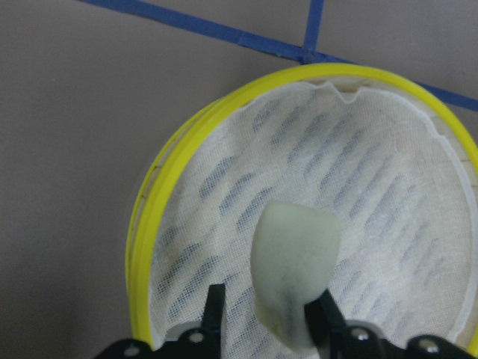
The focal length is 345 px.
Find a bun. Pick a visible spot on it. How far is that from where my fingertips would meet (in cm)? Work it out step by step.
Where the fingertips would meet: at (267, 304), depth ≈ 16.0 cm
Bun: at (295, 254), depth ≈ 15.4 cm
Forward = object depth - fingertip depth = 15.4 - 16.0 = -0.6 cm
Right of the fingertips ≈ 1.2 cm
Down from the fingertips ≈ -2.5 cm
Distance = √(forward² + right² + down²) = √((-0.6)² + 1.2² + (-2.5)²) = 2.8 cm
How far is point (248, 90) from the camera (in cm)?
18.2
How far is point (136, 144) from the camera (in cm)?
20.4
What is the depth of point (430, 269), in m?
0.229
